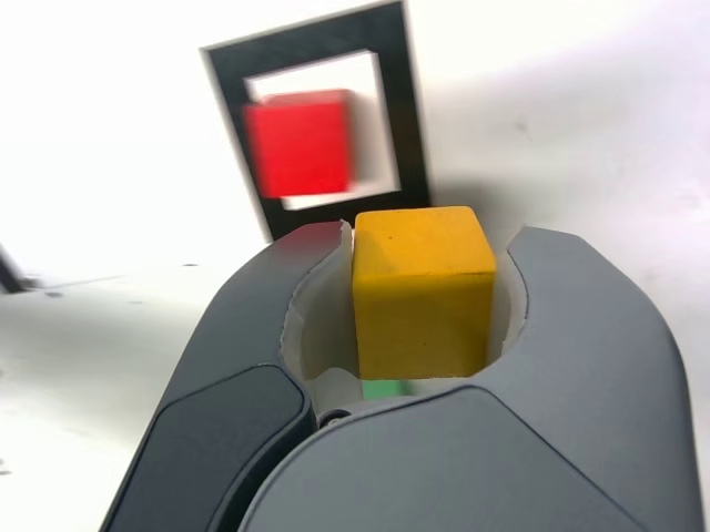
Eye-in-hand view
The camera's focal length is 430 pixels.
Taking depth into account, the red cube at (297,145) and the surface at (186,467) are 148 millimetres apart.
The surface at (611,165) and the red cube at (297,145) differ in depth, and the closer of them is the red cube at (297,145).
The distance from the camera to the surface at (39,494) minus the distance to the surface at (53,30) comes out to 199 millimetres.
The surface at (186,467) appears at a camera distance of 62 millimetres.
Depth comparison of the surface at (233,421) and the surface at (357,126): the farther is the surface at (357,126).
Going straight from the surface at (39,494) to the surface at (357,126) covers 453 millimetres.
